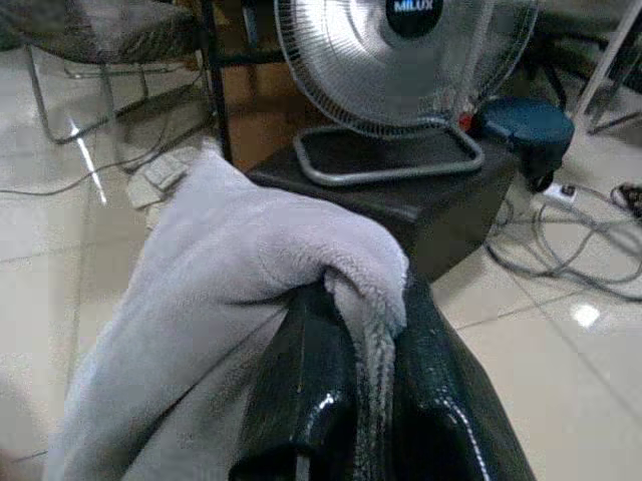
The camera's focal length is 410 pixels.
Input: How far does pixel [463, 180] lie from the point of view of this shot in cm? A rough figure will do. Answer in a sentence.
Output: It's roughly 86 cm from the lens.
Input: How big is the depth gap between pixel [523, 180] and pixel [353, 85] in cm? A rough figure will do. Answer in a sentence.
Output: That's about 35 cm.
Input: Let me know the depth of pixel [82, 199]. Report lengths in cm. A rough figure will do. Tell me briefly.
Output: Roughly 124 cm.
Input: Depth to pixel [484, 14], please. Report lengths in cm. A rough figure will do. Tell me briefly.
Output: Around 70 cm.
